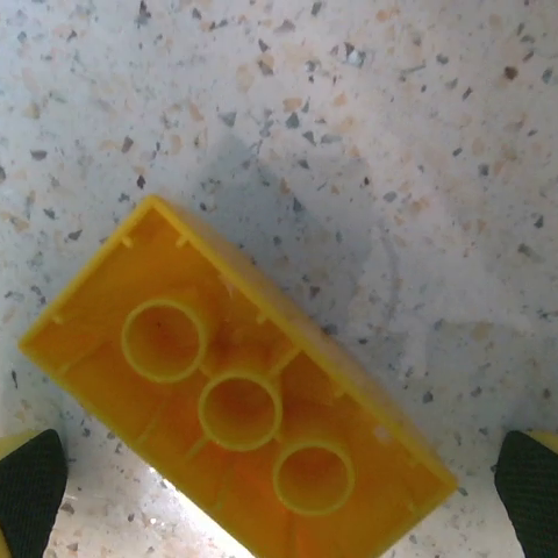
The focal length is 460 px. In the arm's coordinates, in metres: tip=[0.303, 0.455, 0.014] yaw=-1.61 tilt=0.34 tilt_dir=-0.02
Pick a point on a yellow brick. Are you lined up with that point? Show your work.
Yellow brick: at (233, 407)
Spot straight below the gripper: (281, 452)
Offset right in the picture ≈ -0.008 m
Offset up in the picture ≈ 0.016 m
Picture right, in the arm's axes = (cos(yaw), sin(yaw)) = (cos(-1.61), sin(-1.61)) = (-0.039, -0.999)
Picture up, in the arm's axes = (-sin(yaw), cos(yaw)) = (0.999, -0.039)
Move = offset right × picture right + offset up × picture up = -0.008 × (-0.039, -0.999) + 0.016 × (0.999, -0.039) = (0.016, 0.007) m
New position = tip + move = (0.303, 0.455) + (0.016, 0.007) = (0.319, 0.462) m
Distance to move = √(0.016² + 0.007²) = 0.017 m
Lined up (within 0.02 m)? 0.017 < 0.02, so yes
